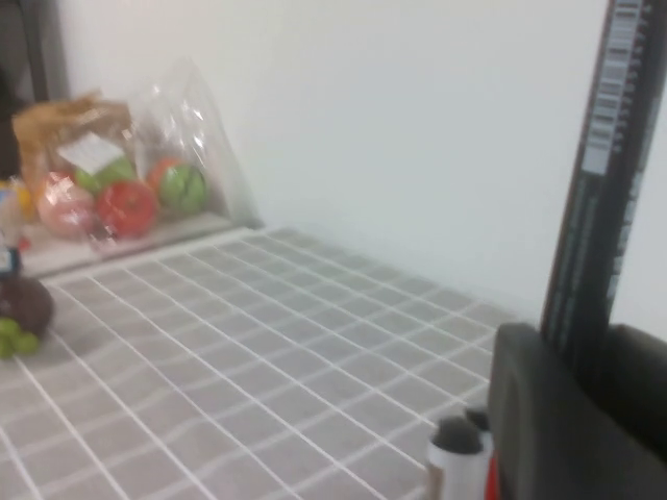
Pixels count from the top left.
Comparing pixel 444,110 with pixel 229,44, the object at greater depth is pixel 229,44.
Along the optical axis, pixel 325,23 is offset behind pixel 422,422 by 8.6 in.
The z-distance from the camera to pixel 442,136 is 21.9 in.
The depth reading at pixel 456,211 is 22.2 in.
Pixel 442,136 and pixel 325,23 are 6.9 in apart.
